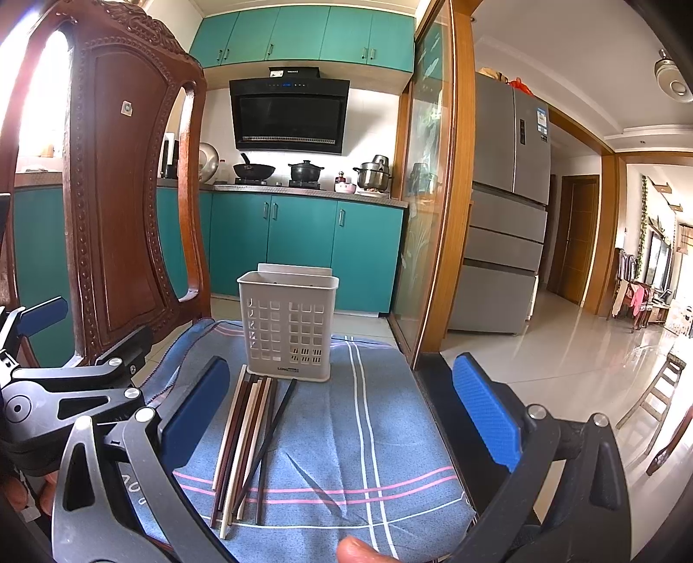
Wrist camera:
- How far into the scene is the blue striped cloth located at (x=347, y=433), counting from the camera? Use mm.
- 289 millimetres.
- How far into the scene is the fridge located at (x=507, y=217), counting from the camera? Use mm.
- 1486 millimetres.
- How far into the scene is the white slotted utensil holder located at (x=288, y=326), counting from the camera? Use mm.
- 372 millimetres.
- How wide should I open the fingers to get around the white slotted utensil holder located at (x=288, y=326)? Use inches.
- 5.2 inches.
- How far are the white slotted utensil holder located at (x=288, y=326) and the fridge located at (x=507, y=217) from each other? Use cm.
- 168.8 centimetres.
